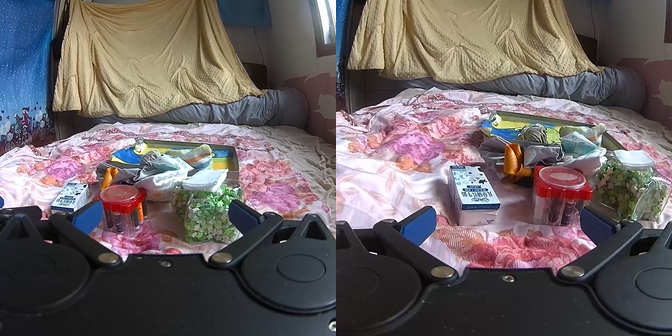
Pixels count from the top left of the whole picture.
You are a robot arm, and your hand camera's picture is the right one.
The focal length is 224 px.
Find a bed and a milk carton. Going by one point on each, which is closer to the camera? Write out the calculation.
Bed: pixel (357, 163), depth ≈ 25.8 cm
Milk carton: pixel (473, 196), depth ≈ 28.8 cm
Comparison: 25.8 < 28.8
Closer to the camera: bed
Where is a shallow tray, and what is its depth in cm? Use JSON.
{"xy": [612, 140], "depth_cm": 59.3}
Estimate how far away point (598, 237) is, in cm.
10.6
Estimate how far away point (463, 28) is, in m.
1.286
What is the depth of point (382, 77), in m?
1.234
